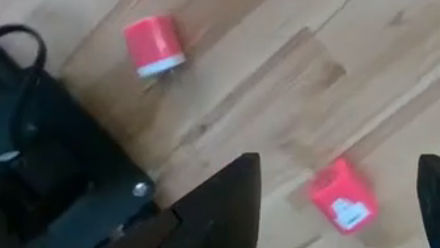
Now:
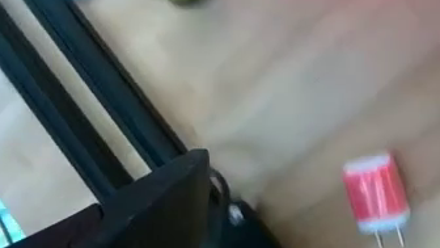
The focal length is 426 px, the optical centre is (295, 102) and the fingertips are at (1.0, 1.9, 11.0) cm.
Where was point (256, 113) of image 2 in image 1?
out of view
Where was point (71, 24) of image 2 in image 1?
out of view
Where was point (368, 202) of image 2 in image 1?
[144, 50]
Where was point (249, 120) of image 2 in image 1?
out of view
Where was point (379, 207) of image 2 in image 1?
[153, 53]
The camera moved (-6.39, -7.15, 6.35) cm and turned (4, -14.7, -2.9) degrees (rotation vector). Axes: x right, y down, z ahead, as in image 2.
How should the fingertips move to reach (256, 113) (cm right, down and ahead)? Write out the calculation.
Same point in image 1: out of view, so can't triangulate
Estimated depth ≈ 27.7 cm
Right of the camera = (x - centre x) × depth / focal length = (256 - 295) × 27.7 / 426 = -2.5 cm
Down from the camera = (y - centre y) × depth / focal length = (113 - 102) × 27.7 / 426 = 0.7 cm
From the fingertips = (right, down, depth) - fingertips = (-2.5, 0.7, 27.7) - (1.0, 1.9, 11.0) = (-3.5, -1.2, 16.7) cm
Is that point where the fingertips would close? no
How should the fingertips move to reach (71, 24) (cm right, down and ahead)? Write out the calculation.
Same point in image 1: out of view, so can't triangulate
Estimated depth ≈ 29.4 cm
Right of the camera ≈ -15.7 cm
Down from the camera ≈ -5.4 cm
From the fingertips = (right, down, depth) - fingertips = (-15.7, -5.4, 29.4) - (1.0, 1.9, 11.0) = (-16.7, -7.3, 18.4) cm
Is that point where the fingertips would close? no
